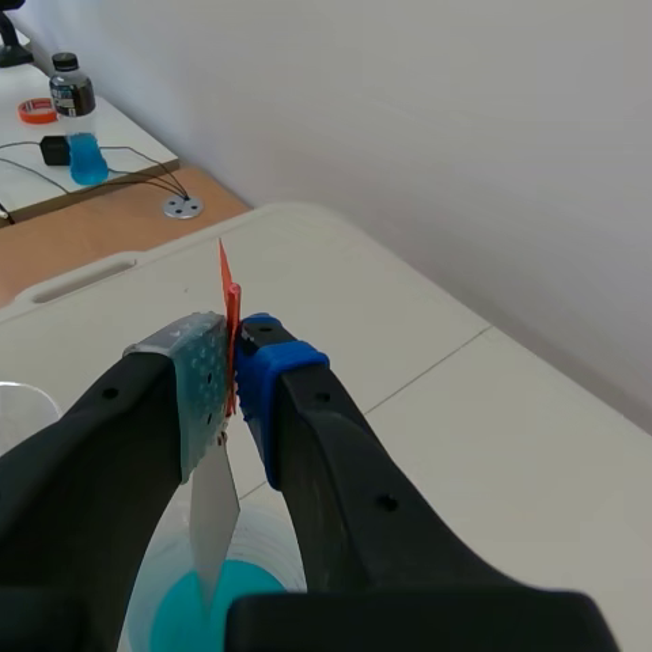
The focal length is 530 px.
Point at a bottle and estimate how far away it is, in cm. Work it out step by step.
Position in the image: (72, 88)
Endpoints: (65, 53), (89, 185)
Size in pixels = sqrt((89 - 65)^2 + (185 - 53)^2) = 134 px
Real size ≈ 22.7 cm
Depth = focal length * real size / size in pixels = 530 * 22.7 / 134 = 89.8 cm
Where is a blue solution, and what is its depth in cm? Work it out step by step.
Position in the image: (90, 170)
Endpoints: (85, 133), (91, 185)
Size in pixels = sqrt((91 - 85)^2 + (185 - 133)^2) = 52 px
Real size ≈ 9.1 cm
Depth = focal length * real size / size in pixels = 530 * 9.1 / 52 = 92.8 cm
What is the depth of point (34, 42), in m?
1.483
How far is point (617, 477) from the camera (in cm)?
38.0
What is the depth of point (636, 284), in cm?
50.5
